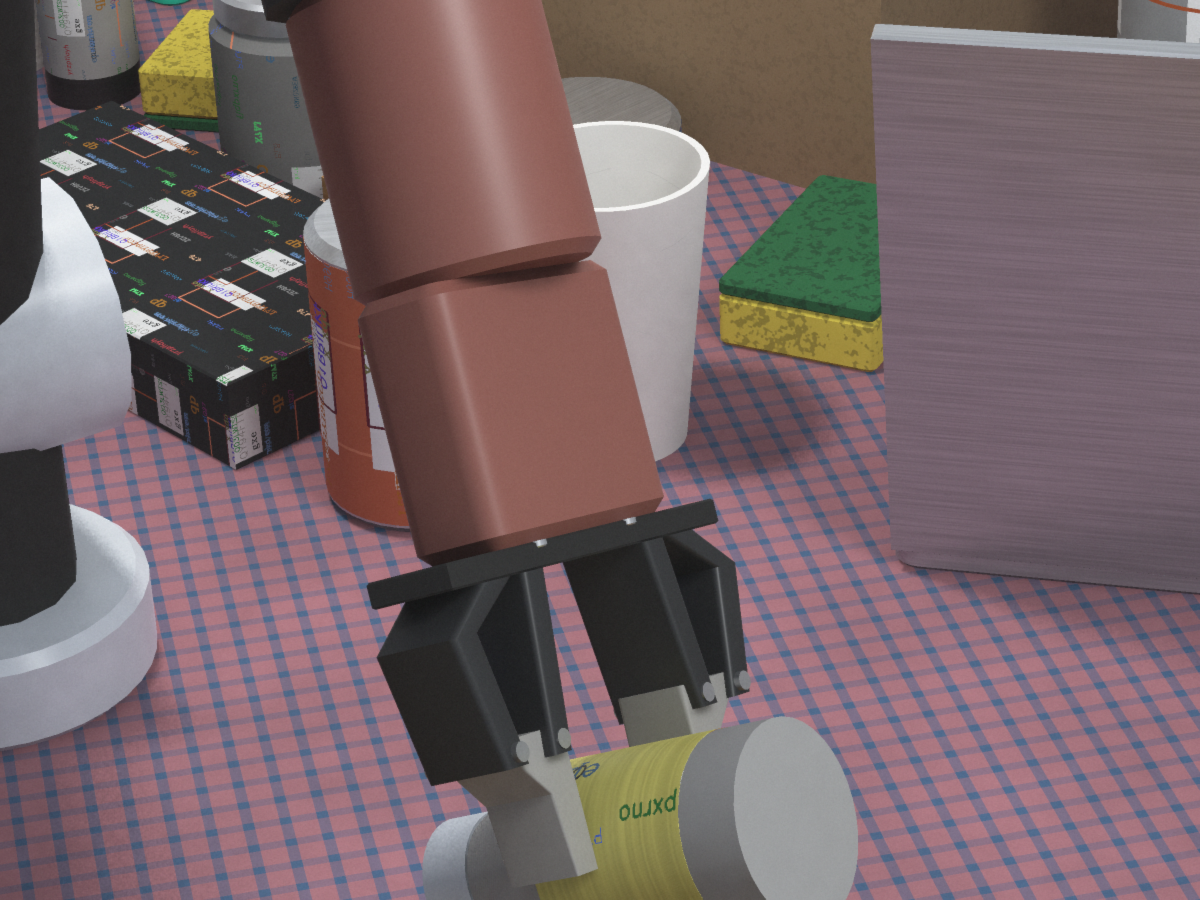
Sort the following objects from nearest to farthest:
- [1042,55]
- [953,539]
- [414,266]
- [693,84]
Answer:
[414,266] → [1042,55] → [953,539] → [693,84]

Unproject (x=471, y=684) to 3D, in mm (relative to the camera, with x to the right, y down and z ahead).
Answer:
(-27, 50, 757)

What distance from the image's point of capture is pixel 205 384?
51.71 inches

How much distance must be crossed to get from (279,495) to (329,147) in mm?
521

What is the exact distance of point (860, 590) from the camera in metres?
1.234

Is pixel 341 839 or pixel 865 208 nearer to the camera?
pixel 341 839

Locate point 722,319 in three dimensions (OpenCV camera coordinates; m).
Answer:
(0.047, -0.051, 1.383)

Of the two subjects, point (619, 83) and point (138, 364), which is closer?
point (138, 364)

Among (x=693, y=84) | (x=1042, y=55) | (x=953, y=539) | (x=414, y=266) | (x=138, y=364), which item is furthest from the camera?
(x=693, y=84)

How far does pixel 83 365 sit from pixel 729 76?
450mm

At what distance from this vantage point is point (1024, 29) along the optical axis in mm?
1539

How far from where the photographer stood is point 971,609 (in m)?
1.221

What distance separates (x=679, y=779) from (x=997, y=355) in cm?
43.1

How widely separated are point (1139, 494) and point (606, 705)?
193mm

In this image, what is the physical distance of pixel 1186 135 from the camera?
1.099 meters

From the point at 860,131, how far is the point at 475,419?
72.2 centimetres

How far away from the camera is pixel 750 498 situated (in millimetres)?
1290

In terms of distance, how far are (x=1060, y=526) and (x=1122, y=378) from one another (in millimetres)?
70

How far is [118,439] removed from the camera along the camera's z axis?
4.413 feet

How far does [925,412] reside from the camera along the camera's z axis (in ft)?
3.924

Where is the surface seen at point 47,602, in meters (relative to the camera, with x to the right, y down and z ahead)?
(-0.182, 0.050, 1.179)

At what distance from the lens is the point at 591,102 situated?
150.4 centimetres
